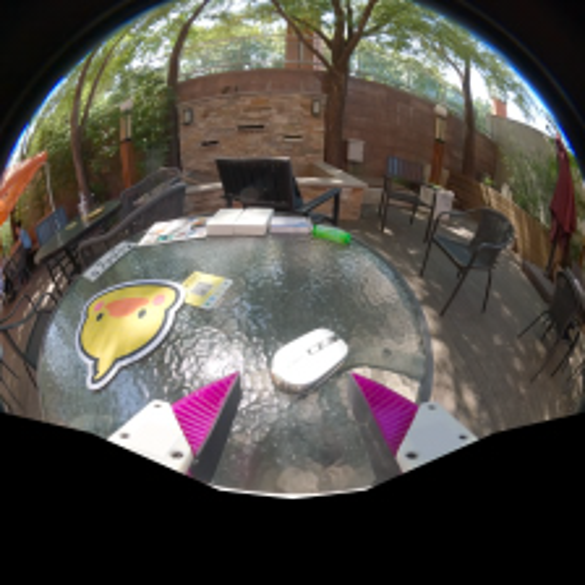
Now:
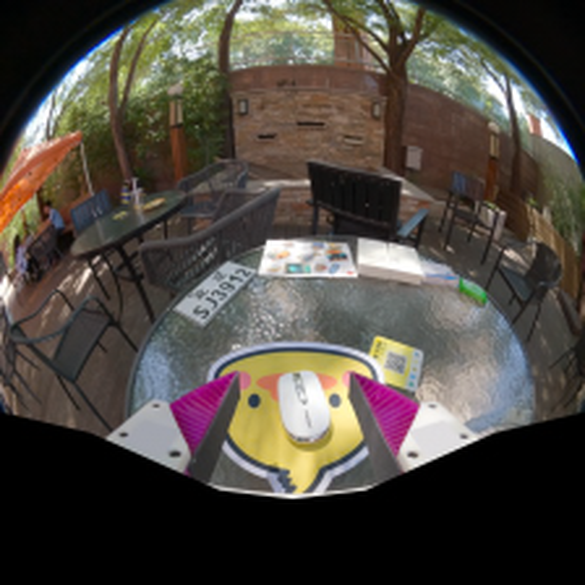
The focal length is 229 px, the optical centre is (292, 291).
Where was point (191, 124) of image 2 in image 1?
[140, 137]
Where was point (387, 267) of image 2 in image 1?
[231, 224]
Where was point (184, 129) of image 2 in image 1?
[132, 143]
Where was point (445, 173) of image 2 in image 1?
[390, 163]
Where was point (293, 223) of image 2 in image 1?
hidden
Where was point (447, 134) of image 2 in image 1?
[392, 124]
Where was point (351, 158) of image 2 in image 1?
[291, 156]
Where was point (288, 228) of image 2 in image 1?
hidden
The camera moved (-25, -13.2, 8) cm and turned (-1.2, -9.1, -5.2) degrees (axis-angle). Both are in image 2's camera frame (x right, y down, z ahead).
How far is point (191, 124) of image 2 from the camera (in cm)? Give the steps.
Match in image 1: (140, 137)
Lens distortion: too large to triangulate
Depth ≈ 238.7 cm
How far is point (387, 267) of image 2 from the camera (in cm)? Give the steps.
Match in image 1: (231, 224)
Lens distortion: too large to triangulate
Depth ≈ 45.4 cm
